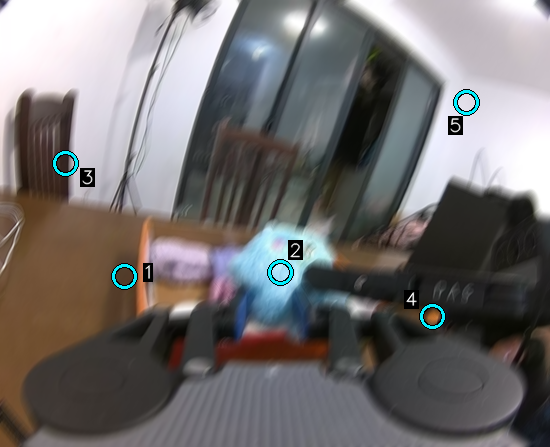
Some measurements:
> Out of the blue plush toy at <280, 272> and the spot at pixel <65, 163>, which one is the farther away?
The spot at pixel <65, 163>.
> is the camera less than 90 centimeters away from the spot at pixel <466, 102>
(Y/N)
N.
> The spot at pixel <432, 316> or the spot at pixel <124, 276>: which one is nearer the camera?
The spot at pixel <124, 276>.
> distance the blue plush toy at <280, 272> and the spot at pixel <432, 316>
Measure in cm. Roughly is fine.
52 centimeters.
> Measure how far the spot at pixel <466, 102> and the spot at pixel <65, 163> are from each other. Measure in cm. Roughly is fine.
371 centimeters.
